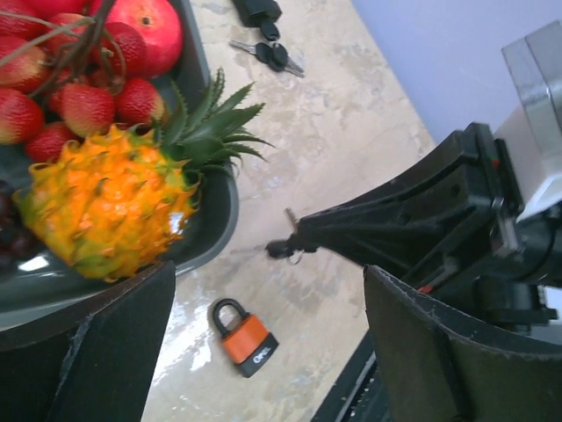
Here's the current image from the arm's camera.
Q1. Longest side of the orange padlock — how long?
A1. 2.9 inches

Q2. Ignore everything else; how wide is the orange padlock?
A2. 1.7 inches

